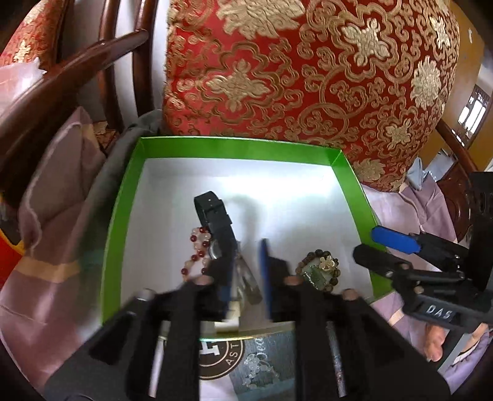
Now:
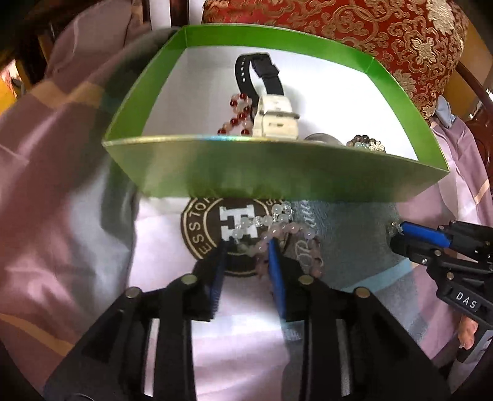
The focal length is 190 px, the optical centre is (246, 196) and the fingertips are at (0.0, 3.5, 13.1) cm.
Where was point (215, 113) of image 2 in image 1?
[177, 248]
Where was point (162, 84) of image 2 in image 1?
[129, 215]
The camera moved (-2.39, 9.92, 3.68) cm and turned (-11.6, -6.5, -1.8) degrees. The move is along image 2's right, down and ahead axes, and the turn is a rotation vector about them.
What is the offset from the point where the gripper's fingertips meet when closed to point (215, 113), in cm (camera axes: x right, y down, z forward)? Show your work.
In image 1: (177, 248)
Lens distortion: too large to triangulate
Depth ≈ 18.6 cm
Right of the camera ≈ -3.3 cm
Down from the camera ≈ -8.8 cm
From the fingertips = (right, down, depth) - fingertips = (-3.3, -8.8, 18.6) - (0.0, 3.5, 13.1) = (-3.3, -12.3, 5.5) cm
Between the fingers? no
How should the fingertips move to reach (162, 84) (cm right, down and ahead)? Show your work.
In image 1: (129, 215)
Lens distortion: too large to triangulate
Depth ≈ 14.6 cm
Right of the camera ≈ -8.1 cm
Down from the camera ≈ -10.8 cm
From the fingertips = (right, down, depth) - fingertips = (-8.1, -10.8, 14.6) - (0.0, 3.5, 13.1) = (-8.1, -14.3, 1.5) cm
Between the fingers? no
